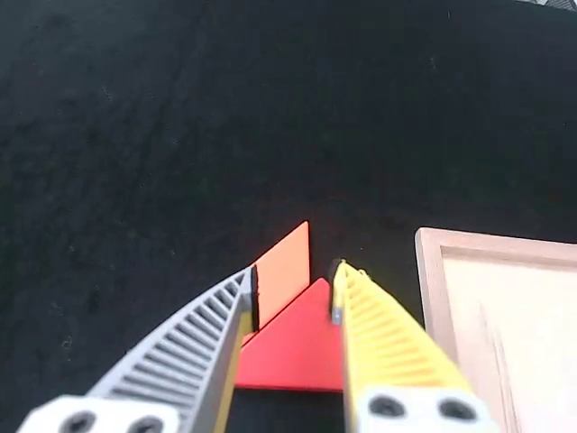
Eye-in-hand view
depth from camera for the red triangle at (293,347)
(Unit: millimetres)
178
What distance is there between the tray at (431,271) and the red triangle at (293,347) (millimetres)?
80
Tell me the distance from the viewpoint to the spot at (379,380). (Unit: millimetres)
86
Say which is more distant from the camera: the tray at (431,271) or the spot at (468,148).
spot at (468,148)
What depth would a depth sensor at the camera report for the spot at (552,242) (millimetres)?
222
